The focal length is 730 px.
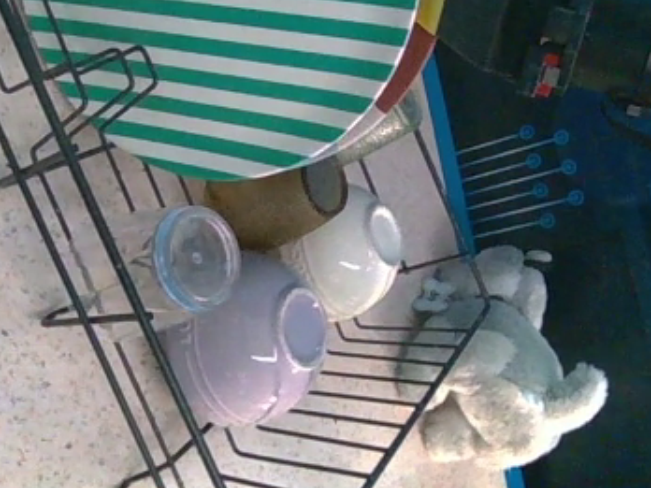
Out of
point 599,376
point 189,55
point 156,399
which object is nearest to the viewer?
point 189,55

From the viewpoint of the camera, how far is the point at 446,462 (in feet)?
2.434

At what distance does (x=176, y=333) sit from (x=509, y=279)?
0.419 meters

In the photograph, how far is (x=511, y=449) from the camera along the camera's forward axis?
2.220 ft

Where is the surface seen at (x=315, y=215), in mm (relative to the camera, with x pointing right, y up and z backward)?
(-7, 19, -482)

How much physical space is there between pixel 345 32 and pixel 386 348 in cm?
38.4

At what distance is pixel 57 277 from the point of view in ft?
1.411

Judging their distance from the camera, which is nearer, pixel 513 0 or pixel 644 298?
pixel 513 0

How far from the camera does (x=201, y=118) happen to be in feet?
1.395

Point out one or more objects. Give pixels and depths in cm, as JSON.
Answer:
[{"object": "lavender cup", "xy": [247, 343], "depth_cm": 44.0}]

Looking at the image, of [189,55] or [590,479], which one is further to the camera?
[590,479]

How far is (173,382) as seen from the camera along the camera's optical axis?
1.124 ft

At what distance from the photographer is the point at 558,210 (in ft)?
2.839

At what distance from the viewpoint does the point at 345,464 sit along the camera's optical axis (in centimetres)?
61.4

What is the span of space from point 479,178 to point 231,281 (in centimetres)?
58.9

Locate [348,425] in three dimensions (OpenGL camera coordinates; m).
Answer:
(0.019, -0.150, -0.628)

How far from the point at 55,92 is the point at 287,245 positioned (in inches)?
7.83

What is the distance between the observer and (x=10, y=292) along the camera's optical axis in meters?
0.404
